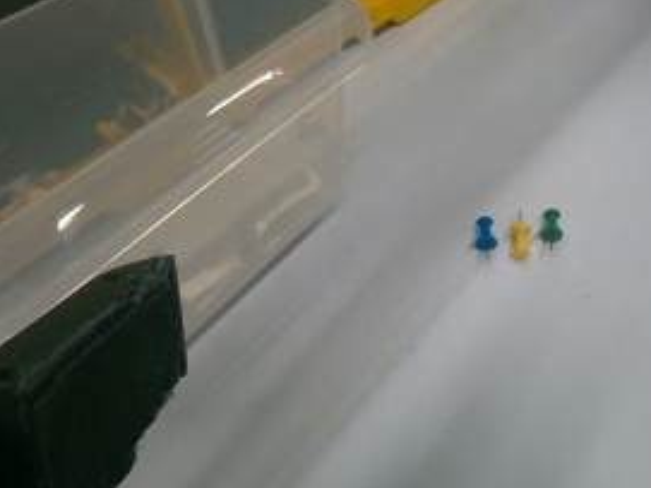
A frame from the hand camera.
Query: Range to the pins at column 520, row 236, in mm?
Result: 211 mm
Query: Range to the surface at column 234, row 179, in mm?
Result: 152 mm
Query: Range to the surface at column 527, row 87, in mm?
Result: 270 mm
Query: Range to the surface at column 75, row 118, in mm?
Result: 183 mm
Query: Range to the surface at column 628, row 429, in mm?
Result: 166 mm
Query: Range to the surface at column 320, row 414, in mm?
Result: 182 mm
